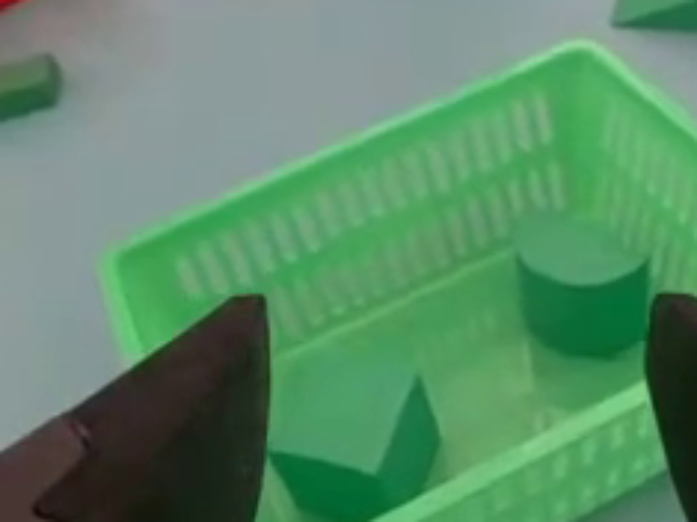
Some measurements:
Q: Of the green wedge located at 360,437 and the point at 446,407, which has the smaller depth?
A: the green wedge located at 360,437
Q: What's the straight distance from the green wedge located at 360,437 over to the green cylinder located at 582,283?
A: 0.068 m
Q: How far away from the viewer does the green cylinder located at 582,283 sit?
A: 0.239 m
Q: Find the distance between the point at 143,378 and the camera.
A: 0.083 m
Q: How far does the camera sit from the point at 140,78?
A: 0.411 m
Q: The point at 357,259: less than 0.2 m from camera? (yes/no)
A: no
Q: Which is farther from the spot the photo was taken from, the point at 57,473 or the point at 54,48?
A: the point at 54,48
